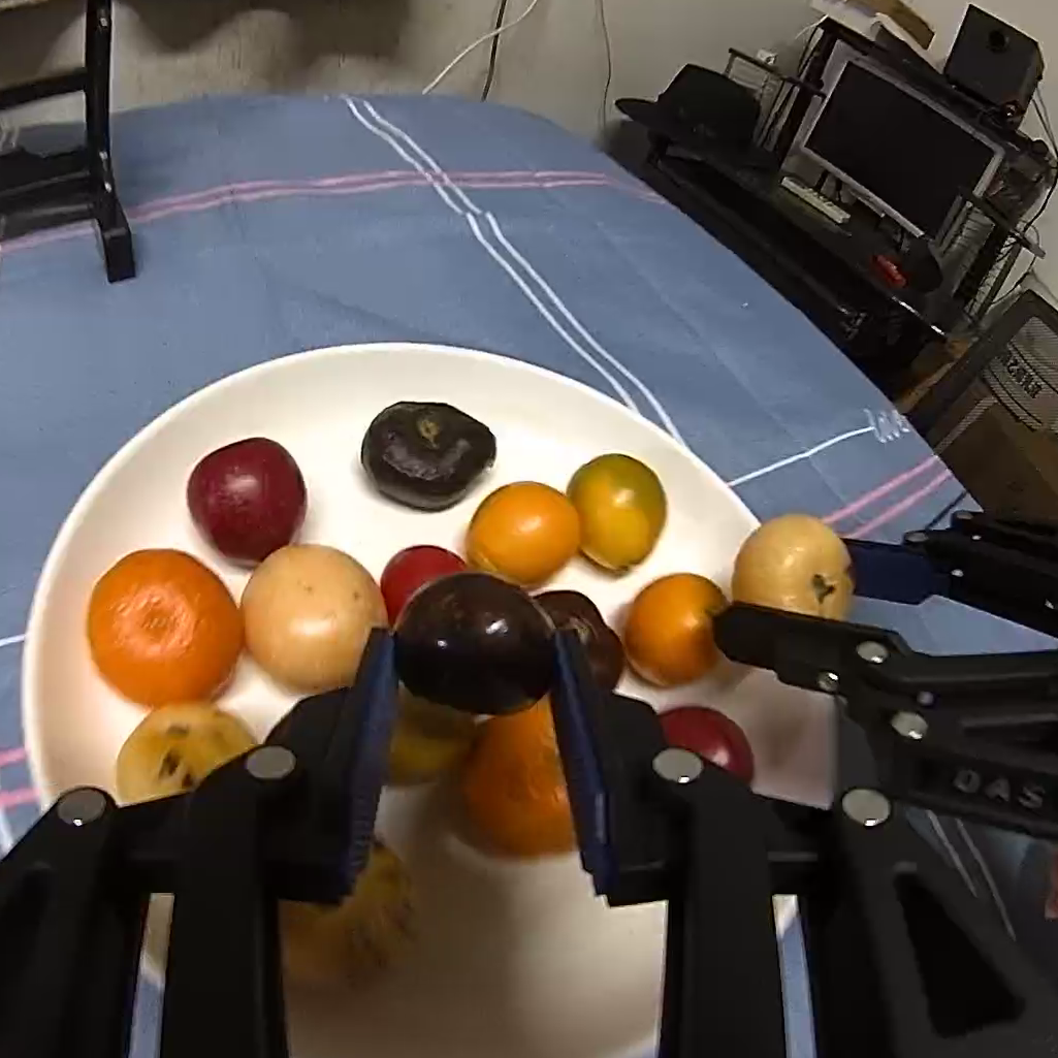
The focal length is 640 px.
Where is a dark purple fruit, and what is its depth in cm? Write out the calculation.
Location: (473, 642)
Endpoints: (394, 640), (554, 646)
Size in pixels = √((554 − 394)² + (646 − 640)²) = 160 px
Actual size ≈ 2.9 cm
Depth = focal length × actual size / size in pixels = 640 × 2.9 / 160 = 11.6 cm
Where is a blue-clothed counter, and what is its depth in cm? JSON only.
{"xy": [263, 262], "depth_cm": 31.9}
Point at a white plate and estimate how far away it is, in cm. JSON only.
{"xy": [78, 550], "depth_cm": 16.1}
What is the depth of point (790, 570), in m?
0.155
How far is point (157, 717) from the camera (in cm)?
13.4
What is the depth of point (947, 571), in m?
0.149
